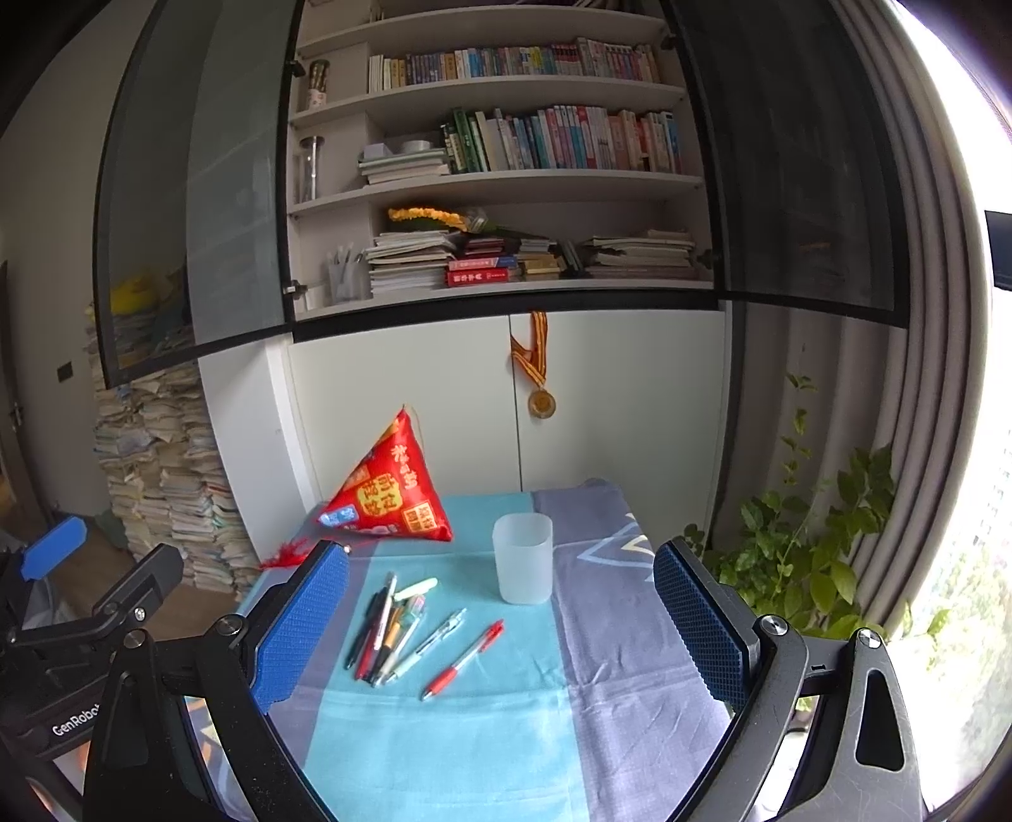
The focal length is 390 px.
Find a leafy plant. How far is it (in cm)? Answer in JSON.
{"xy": [789, 566], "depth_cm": 48.8}
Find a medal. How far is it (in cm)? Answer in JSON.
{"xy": [532, 361], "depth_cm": 82.1}
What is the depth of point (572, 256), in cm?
93.1
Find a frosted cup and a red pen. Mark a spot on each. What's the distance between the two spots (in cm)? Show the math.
Frosted cup: pixel (529, 566), depth ≈ 41.8 cm
Red pen: pixel (497, 629), depth ≈ 40.3 cm
Difference across the image ≈ 8.1 cm
Depth difference = 41.8 - 40.3 = 1.5 cm
Total distance = √(difference across the image² + depth difference²) = √(8.1² + 1.5²) = 8.2 cm
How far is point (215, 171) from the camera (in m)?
0.58
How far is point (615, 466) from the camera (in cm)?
92.1
